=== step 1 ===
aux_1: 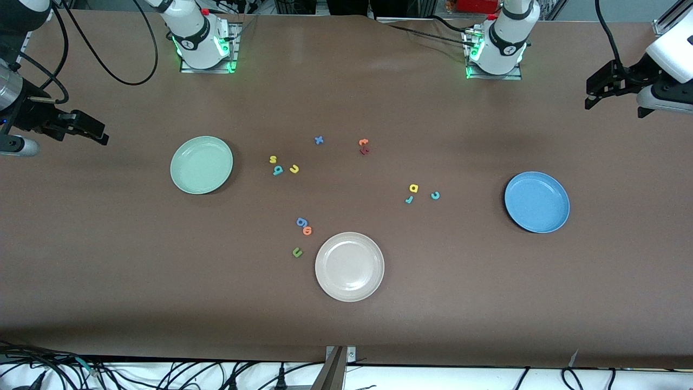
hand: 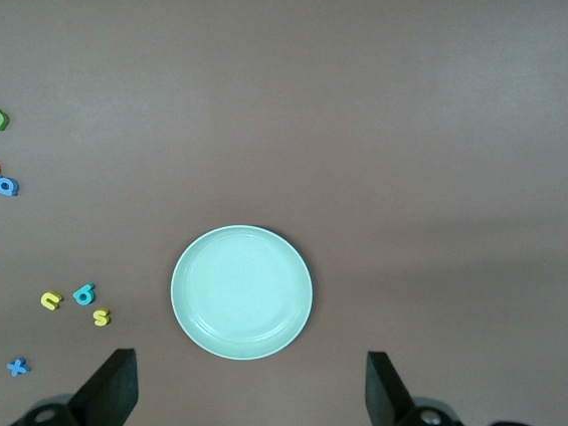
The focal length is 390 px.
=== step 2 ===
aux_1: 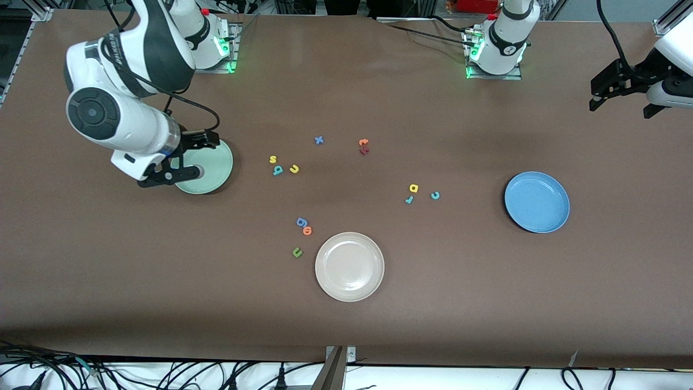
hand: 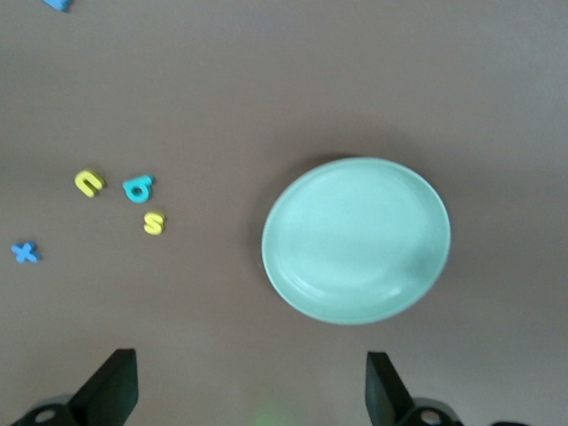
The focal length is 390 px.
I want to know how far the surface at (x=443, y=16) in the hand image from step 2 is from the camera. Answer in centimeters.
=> 34.5
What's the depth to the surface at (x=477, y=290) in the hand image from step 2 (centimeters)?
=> 46.1
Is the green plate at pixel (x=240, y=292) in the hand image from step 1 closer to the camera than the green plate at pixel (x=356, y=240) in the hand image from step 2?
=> No
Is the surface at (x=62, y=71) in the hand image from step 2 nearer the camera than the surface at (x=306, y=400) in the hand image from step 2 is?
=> Yes
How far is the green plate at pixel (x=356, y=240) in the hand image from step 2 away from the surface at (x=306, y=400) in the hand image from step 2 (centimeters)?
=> 26.3
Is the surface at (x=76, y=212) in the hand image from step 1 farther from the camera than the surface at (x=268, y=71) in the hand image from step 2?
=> Yes
